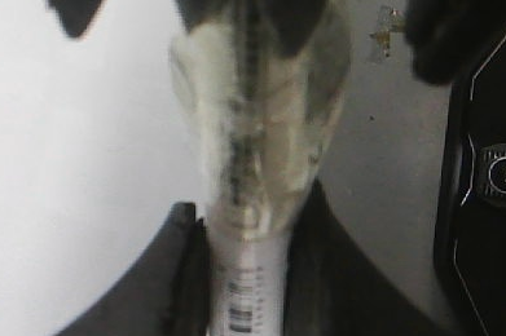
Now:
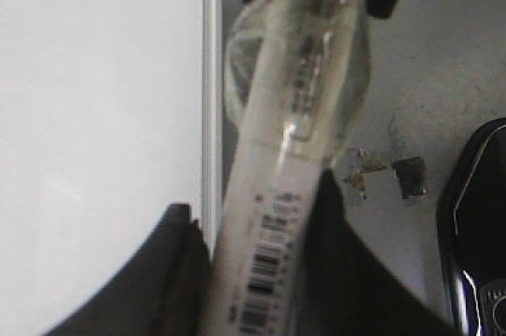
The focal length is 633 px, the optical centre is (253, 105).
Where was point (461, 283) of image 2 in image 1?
[462, 146]
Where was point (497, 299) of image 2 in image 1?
[496, 158]
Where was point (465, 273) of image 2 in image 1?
[469, 137]
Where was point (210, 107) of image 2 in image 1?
out of view
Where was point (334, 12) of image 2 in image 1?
moved
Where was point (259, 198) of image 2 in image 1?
moved
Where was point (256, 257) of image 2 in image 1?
moved
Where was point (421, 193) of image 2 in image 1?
hidden
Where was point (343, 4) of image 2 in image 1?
moved
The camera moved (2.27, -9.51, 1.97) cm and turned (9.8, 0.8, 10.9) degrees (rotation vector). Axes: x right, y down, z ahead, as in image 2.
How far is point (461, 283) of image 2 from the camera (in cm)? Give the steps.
In image 1: (462, 146)
Lens distortion: small
With the camera's turn undone = (462, 146) rotated by (-9.8, -0.8, -10.9) degrees = (471, 215)
Shift in y = 215 − 283 = -68 px
Pixels from centre = 215 − 105 = 110 px
Depth = (focal length × move down − pixels from centre × move ahead) / shift = (633 × (-9.51) − 110 × 1.97) / (-68) = (-6019.83 − 216.7) / (-68) = -6236.53 / (-68) = 91.7 cm
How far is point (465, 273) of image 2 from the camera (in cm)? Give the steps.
In image 1: (469, 137)
Lens distortion: small
With the camera's turn undone = (469, 137) rotated by (-9.8, -0.8, -10.9) degrees = (476, 205)
Shift in y = 205 − 273 = -68 px
Pixels from centre = 205 − 105 = 100 px
Depth = (focal length × move down − pixels from centre × move ahead) / shift = (633 × (-9.51) − 100 × 1.97) / (-68) = (-6019.83 − 197) / (-68) = -6216.83 / (-68) = 91.4 cm
